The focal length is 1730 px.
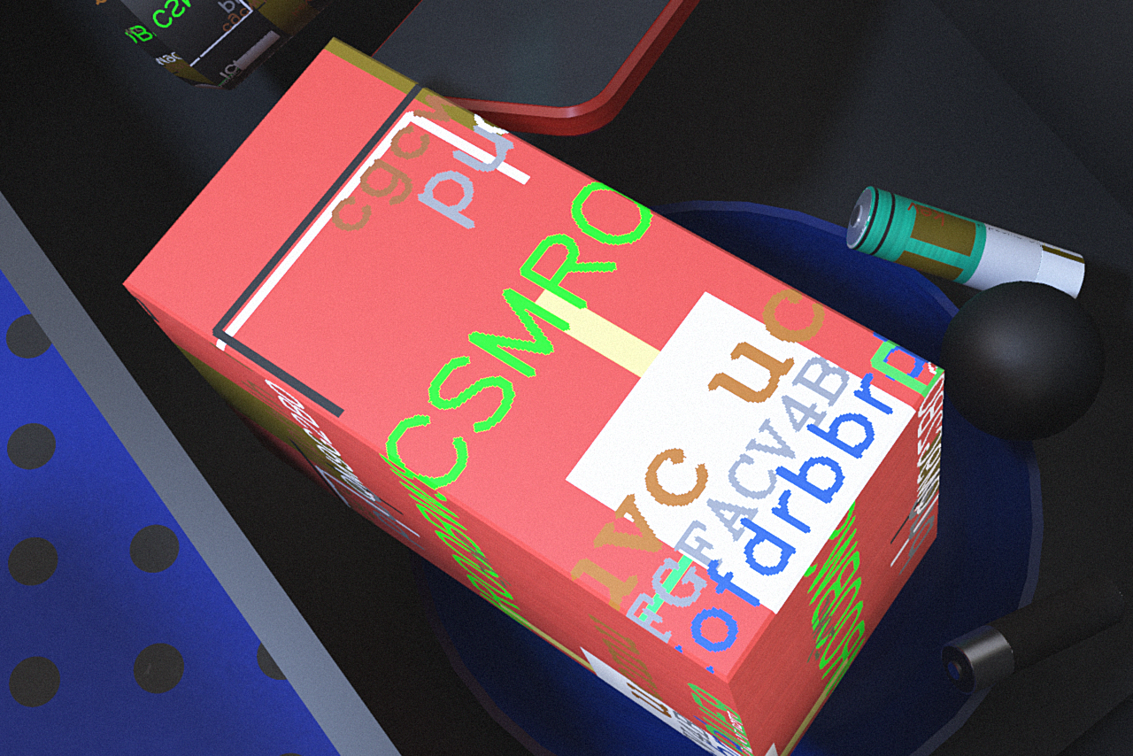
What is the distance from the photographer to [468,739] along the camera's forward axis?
0.488 m

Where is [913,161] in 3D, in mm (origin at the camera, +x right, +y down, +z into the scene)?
(110, -69, 550)

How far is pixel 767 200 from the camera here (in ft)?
1.786

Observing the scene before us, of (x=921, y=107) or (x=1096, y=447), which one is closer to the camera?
(x=1096, y=447)

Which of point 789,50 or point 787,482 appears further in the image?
point 789,50

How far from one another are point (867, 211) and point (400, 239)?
184mm

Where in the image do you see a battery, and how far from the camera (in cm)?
[956, 245], 48.0 cm

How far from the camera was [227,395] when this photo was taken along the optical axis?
386mm

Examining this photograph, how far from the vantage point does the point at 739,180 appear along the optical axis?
547 millimetres

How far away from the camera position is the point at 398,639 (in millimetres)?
497

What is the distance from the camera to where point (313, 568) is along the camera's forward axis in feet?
1.652

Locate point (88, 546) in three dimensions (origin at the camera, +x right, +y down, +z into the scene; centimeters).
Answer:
(-14.0, 4.9, 50.7)

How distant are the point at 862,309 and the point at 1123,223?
0.101 meters

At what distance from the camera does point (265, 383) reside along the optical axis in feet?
1.101

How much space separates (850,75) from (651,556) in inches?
11.78

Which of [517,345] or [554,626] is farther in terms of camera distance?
[554,626]

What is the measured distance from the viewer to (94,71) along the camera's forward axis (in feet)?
1.820

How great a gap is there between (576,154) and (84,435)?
17.5 cm
